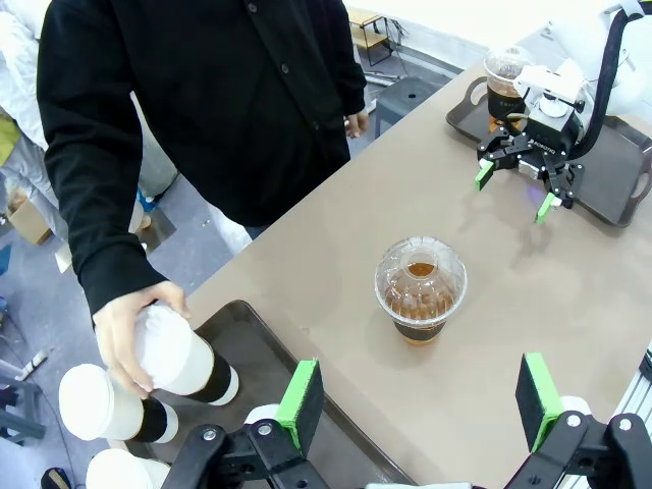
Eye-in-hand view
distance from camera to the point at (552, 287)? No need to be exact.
about 46 centimeters
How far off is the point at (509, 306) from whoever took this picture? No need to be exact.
about 46 centimeters
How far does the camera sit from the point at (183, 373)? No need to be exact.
about 34 centimeters
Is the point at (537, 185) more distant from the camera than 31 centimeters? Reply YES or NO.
YES
